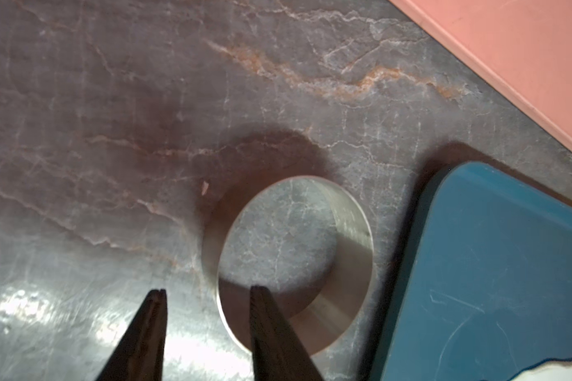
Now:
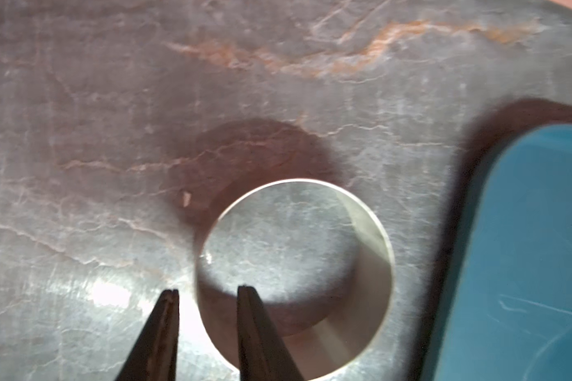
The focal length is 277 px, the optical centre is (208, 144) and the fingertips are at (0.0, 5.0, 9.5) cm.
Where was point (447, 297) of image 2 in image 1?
[399, 290]
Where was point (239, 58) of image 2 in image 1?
[265, 68]
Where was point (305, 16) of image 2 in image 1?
[320, 45]
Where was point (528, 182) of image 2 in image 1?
[454, 203]
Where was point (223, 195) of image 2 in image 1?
[237, 188]
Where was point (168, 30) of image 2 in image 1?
[209, 29]
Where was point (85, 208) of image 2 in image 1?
[104, 186]
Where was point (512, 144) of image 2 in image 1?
[450, 172]
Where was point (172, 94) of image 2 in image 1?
[205, 88]
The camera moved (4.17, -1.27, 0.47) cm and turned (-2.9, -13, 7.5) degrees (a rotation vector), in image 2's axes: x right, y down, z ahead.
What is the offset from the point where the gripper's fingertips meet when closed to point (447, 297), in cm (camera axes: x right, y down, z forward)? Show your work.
Same point in image 1: (399, 290)
Lens distortion: small
With the camera's turn undone = (399, 290) rotated by (2.9, 13, -7.5) degrees = (526, 267)
Shift in x = 526 − 447 = 79 px
Pixels from centre = 526 − 208 = 318 px
Depth = (focal length × move right − pixels from centre × move ahead) ÷ shift = (277 × 4.17 − 318 × 0.47) ÷ 79 = (1155.09 − 149.46) ÷ 79 = 1005.63 ÷ 79 = 12.7 cm
Right of the camera ≈ 11.0 cm
Down from the camera ≈ 6.6 cm
Offset = (right, down, depth) − fingertips = (11.0, 6.6, 12.7) − (0.0, 5.0, 9.5) = (11.0, 1.6, 3.2) cm
Would closing now pinch that exact spot? no
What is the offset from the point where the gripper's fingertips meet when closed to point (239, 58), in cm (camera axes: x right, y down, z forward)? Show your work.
Same point in image 1: (265, 68)
Lens distortion: small
With the camera's turn undone = (265, 68) rotated by (2.9, 13, -7.5) degrees = (324, 35)
Shift in x = 324 − 239 = 85 px
Pixels from centre = 324 − 208 = 116 px
Depth = (focal length × move right − pixels from centre × move ahead) ÷ shift = (277 × 4.17 − 116 × 0.47) ÷ 85 = (1155.09 − 54.52) ÷ 85 = 1100.57 ÷ 85 = 12.9 cm
Right of the camera ≈ 1.5 cm
Down from the camera ≈ -3.7 cm
Offset = (right, down, depth) − fingertips = (1.5, -3.7, 12.9) − (0.0, 5.0, 9.5) = (1.5, -8.7, 3.4) cm
Would closing now pinch that exact spot? no
